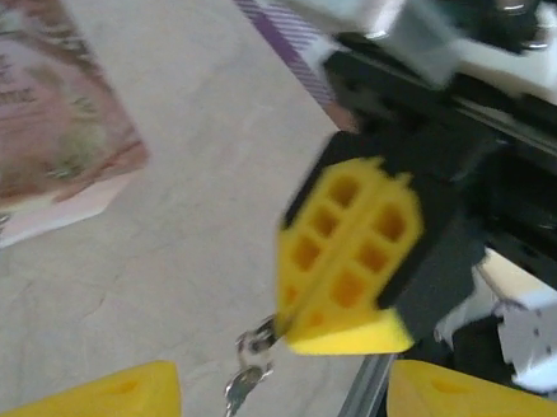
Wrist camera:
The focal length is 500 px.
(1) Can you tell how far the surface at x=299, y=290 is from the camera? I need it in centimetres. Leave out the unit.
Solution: 15.9
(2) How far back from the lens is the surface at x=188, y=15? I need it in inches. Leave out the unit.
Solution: 24.6
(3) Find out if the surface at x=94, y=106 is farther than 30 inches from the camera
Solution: no
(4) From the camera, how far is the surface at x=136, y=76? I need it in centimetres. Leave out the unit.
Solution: 52.3
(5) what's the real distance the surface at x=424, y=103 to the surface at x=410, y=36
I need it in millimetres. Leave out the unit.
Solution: 51
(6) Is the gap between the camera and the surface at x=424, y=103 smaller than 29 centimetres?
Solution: yes
